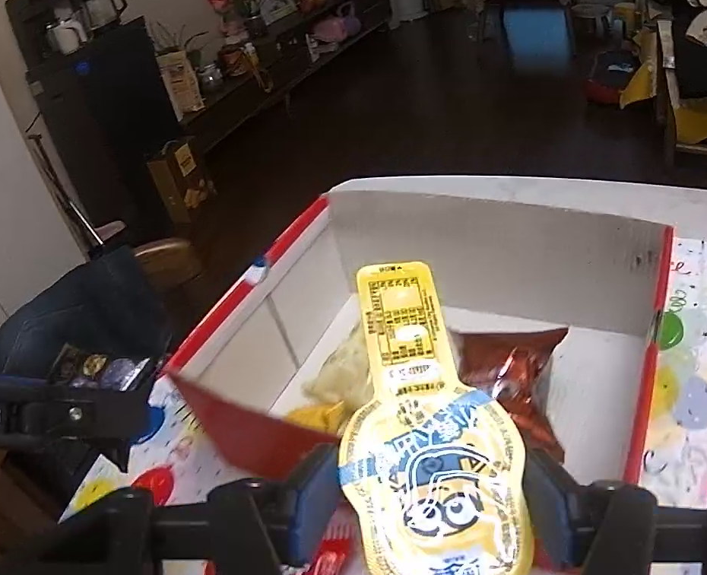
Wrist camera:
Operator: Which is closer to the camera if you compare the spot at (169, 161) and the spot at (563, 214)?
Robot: spot at (563, 214)
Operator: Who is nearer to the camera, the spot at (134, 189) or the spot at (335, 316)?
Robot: spot at (335, 316)
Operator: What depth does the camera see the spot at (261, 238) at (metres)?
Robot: 2.14
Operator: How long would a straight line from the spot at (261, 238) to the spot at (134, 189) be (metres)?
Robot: 0.65
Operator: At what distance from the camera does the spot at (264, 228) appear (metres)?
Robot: 2.20
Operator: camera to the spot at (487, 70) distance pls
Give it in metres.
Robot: 3.07
